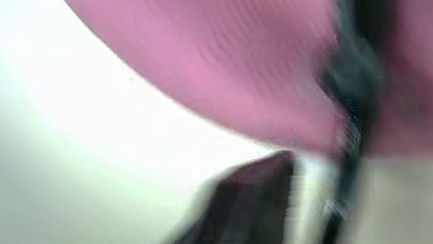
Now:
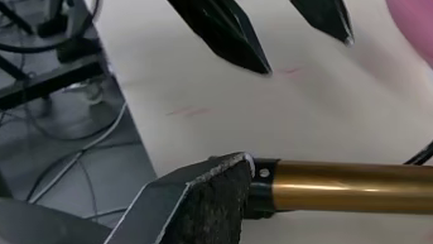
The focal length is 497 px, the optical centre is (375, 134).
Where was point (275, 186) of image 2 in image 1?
out of view
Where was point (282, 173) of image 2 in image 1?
out of view
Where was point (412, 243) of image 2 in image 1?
out of view
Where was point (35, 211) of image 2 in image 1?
out of view
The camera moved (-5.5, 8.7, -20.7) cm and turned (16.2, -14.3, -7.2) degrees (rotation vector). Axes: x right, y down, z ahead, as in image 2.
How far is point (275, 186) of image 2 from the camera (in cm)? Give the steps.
Same point in image 1: out of view, so can't triangulate
Depth ≈ 27.6 cm
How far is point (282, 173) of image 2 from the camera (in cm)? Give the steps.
Same point in image 1: out of view, so can't triangulate
Depth ≈ 27.8 cm
